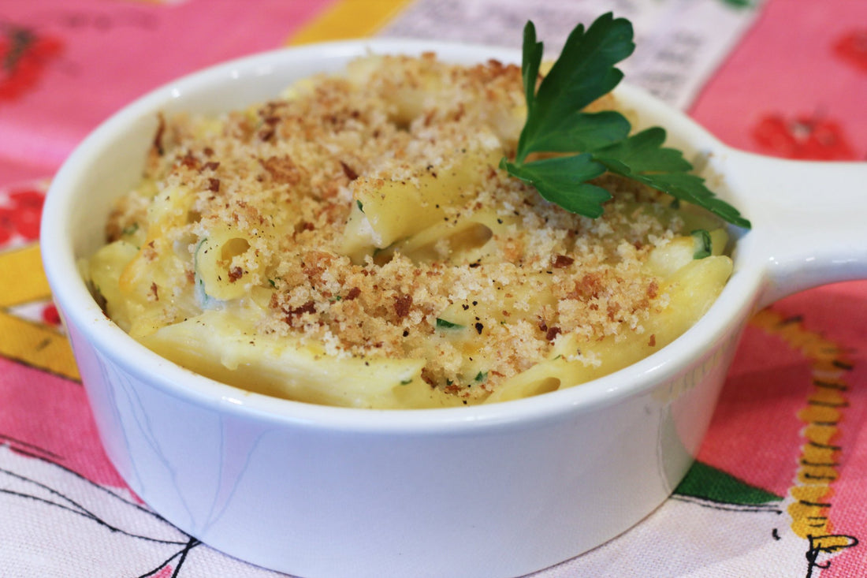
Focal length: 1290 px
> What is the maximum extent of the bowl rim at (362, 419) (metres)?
0.111 m
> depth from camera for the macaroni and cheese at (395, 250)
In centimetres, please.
22.8 cm
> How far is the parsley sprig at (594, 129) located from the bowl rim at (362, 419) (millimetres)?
80 mm
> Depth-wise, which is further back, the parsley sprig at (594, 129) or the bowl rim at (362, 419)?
the parsley sprig
